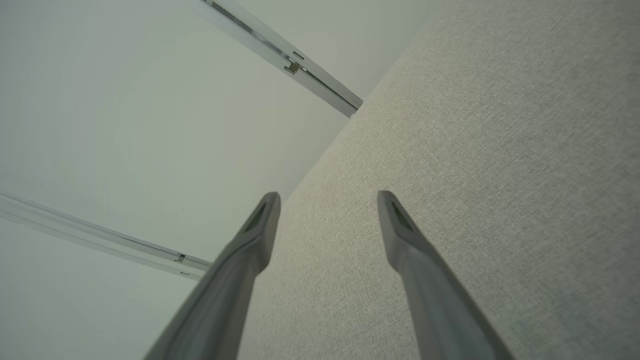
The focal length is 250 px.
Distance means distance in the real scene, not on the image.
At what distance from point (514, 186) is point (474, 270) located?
0.215ft

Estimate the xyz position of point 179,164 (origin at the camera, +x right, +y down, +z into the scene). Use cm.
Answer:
(-51.6, -5.5, 90.2)

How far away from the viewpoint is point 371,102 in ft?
1.420

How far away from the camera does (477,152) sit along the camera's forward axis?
205 mm

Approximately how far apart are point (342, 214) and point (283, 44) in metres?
0.583

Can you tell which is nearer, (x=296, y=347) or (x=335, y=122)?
(x=296, y=347)

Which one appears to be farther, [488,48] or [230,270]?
[488,48]

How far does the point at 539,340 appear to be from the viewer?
0.133m

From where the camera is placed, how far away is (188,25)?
66.0cm

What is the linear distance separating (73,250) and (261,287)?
36.15 inches

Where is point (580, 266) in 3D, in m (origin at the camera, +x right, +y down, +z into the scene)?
(0.144, 0.048, 0.129)

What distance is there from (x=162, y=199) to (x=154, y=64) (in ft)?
1.714

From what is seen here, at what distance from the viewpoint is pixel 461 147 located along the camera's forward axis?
0.221m

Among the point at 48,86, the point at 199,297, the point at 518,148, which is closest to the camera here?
the point at 199,297

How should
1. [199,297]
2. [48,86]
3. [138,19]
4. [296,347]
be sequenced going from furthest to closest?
1. [48,86]
2. [138,19]
3. [296,347]
4. [199,297]

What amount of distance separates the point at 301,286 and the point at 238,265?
0.940 feet

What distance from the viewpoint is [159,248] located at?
1139 millimetres

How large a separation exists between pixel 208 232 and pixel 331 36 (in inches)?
36.75

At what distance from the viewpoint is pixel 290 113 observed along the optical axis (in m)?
0.817

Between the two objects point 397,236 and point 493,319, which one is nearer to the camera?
point 397,236

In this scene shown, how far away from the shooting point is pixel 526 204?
6.34 inches

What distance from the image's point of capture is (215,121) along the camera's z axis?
819mm

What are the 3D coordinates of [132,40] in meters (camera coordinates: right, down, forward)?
(-0.527, -0.392, 0.670)
